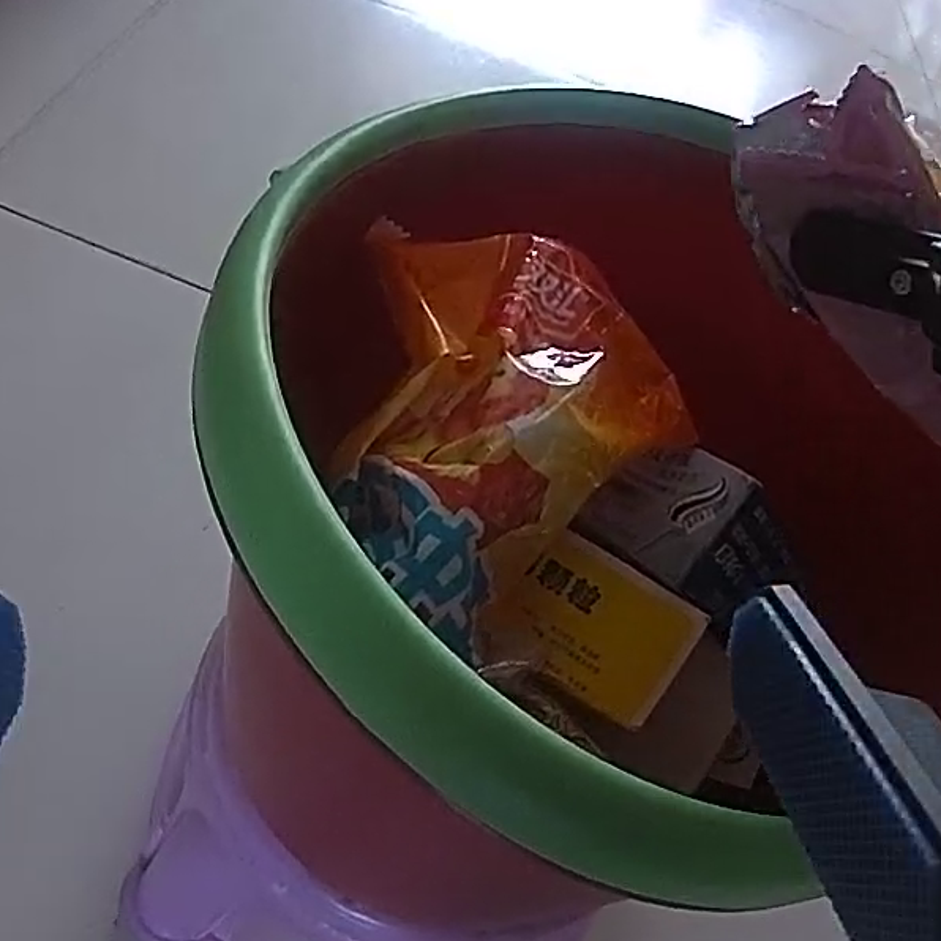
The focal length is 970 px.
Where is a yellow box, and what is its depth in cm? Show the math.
Pixel: (600, 627)
Edge pixels: (560, 685), (628, 567)
Span in the image = √((628 - 560)² + (685 - 567)²) = 136 px
Actual span ≈ 3.7 cm
Distance = focal length · actual span / span in the image = 970 · 3.7 / 136 = 26.4 cm
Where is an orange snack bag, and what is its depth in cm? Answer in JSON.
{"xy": [531, 392], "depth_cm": 22.8}
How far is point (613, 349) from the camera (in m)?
0.253
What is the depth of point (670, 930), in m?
0.555
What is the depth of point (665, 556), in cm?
25.2
